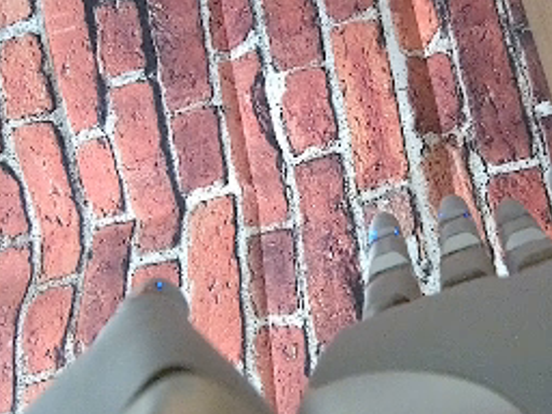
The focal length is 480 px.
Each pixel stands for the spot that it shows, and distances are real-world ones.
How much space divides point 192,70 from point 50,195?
230mm

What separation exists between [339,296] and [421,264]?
0.089 m

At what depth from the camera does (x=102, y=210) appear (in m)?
0.650

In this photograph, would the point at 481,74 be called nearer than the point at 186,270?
Yes

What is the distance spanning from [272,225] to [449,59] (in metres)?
0.258

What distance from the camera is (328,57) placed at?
1.749ft

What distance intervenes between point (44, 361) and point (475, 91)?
1.797 feet

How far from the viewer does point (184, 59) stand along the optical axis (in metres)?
0.600

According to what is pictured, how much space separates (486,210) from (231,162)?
0.290 meters

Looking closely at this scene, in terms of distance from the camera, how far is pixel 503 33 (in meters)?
0.466

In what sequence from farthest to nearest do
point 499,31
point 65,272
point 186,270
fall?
1. point 65,272
2. point 186,270
3. point 499,31

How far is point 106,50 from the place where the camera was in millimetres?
633

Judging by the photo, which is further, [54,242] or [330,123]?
[54,242]

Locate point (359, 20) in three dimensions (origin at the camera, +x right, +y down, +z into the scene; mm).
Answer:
(95, -195, 525)

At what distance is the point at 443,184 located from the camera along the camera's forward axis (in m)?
0.475

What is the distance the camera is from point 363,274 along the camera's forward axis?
48.4cm

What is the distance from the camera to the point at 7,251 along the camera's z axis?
704 millimetres

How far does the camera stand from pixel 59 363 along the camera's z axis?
61.9 cm

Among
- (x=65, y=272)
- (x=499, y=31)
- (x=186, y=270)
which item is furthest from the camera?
(x=65, y=272)

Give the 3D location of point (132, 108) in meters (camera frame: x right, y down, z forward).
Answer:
(-0.160, -0.110, 0.621)

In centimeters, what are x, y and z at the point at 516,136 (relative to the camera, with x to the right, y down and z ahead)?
(25.0, -6.6, 45.5)

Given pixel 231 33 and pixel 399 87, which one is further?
pixel 231 33

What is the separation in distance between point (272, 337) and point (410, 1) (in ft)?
1.217
